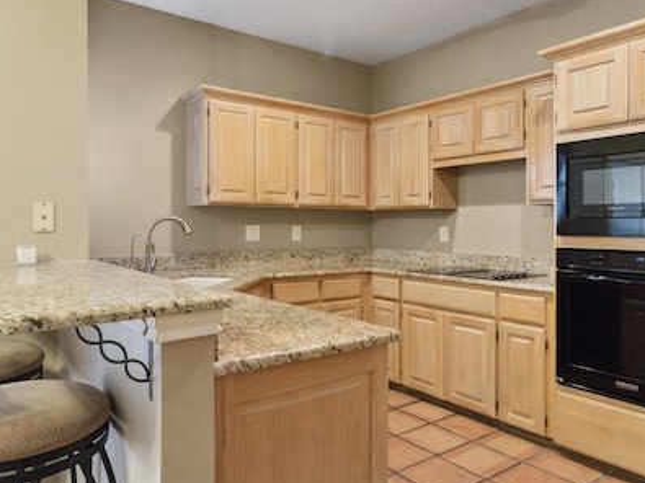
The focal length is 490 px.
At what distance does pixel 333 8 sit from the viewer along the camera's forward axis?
345cm

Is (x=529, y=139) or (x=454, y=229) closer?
(x=529, y=139)

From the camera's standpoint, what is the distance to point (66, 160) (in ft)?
6.70

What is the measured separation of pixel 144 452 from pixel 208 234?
2.74 m

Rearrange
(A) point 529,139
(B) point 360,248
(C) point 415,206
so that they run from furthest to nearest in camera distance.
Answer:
(B) point 360,248
(C) point 415,206
(A) point 529,139

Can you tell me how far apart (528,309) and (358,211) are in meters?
2.11

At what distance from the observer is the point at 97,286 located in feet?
3.90

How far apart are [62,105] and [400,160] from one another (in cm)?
263

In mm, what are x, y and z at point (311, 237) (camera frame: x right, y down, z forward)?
(-105, -36, 4323)

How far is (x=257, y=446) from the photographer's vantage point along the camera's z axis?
3.84 feet

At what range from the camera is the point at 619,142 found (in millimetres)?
2386

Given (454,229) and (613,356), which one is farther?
(454,229)

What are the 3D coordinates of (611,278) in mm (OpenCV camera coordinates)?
(1407, 179, 2418)

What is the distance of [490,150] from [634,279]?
1.33 m

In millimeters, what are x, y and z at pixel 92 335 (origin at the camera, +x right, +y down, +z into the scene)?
(-727, 296, 1524)

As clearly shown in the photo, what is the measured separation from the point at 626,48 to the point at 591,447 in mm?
1970

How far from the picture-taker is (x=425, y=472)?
246 centimetres

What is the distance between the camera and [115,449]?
4.34 feet

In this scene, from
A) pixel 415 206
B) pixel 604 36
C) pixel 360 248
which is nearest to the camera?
pixel 604 36

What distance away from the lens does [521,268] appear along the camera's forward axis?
348 cm

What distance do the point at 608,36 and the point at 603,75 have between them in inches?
7.2

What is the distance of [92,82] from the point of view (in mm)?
3209

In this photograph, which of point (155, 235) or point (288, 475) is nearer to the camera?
point (288, 475)
